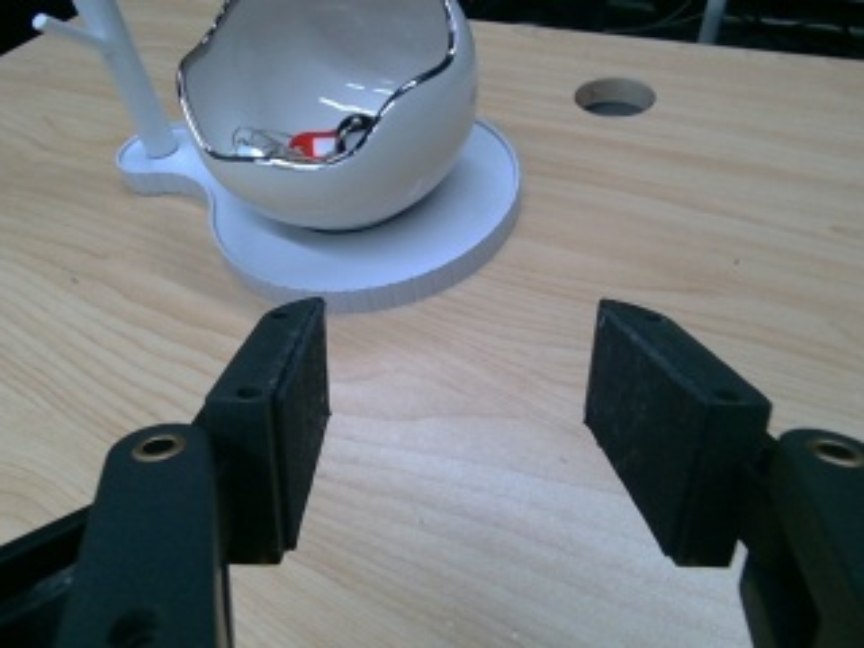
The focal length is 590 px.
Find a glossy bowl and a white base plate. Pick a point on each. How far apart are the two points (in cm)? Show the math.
Glossy bowl: pixel (328, 85), depth ≈ 31.4 cm
White base plate: pixel (379, 265), depth ≈ 27.4 cm
Difference in the image plane ≈ 10.6 cm
Depth difference = 31.4 - 27.4 = 4.0 cm
Straight-line distance = sqrt(difference in the image plane^2 + depth difference^2) = sqrt(10.6^2 + 4.0^2) = 11.3 cm
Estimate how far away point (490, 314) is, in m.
0.265
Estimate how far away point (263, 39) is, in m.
0.295
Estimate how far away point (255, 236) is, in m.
0.300
